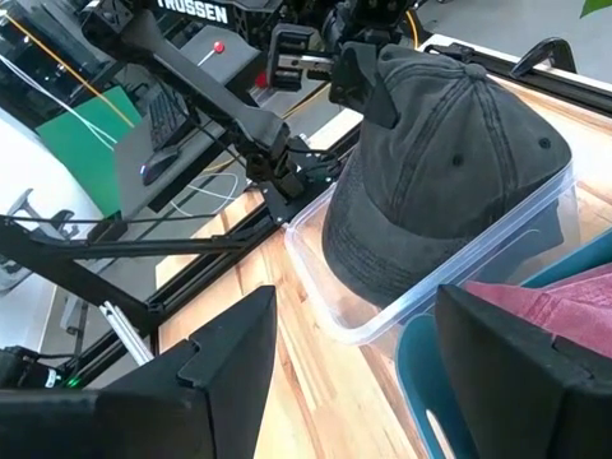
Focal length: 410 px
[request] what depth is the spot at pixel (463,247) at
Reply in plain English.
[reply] The z-distance from the camera to the spot at pixel (463,247) is 31.4 cm.
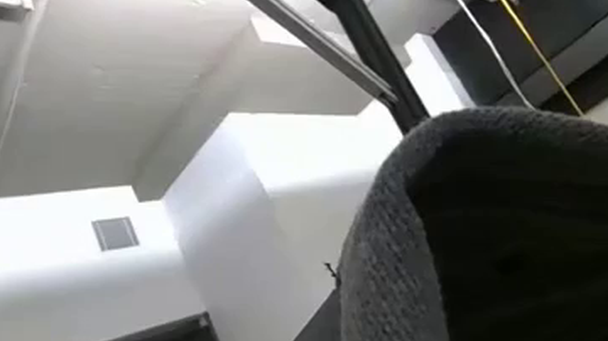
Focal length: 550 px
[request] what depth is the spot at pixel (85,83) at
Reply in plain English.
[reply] The z-distance from the camera to the spot at pixel (85,83) is 359.8 cm.
